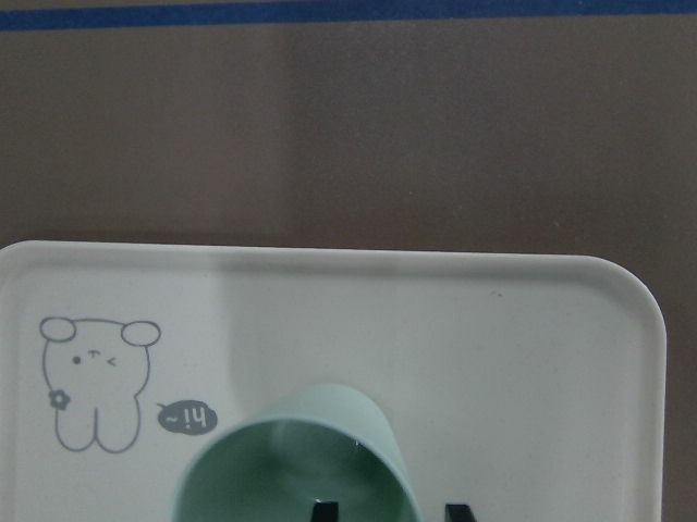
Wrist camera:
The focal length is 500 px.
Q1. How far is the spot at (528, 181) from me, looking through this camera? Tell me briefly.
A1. It's about 22 centimeters away.

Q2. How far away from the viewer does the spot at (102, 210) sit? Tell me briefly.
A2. It's about 24 centimeters away.

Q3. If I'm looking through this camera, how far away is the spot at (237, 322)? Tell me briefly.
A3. The camera is 23 centimeters from the spot at (237, 322).

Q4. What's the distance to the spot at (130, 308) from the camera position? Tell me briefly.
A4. Estimated at 24 centimeters.

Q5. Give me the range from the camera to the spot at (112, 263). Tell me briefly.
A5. Roughly 24 centimeters from the viewpoint.

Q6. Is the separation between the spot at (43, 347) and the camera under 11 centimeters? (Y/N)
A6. N

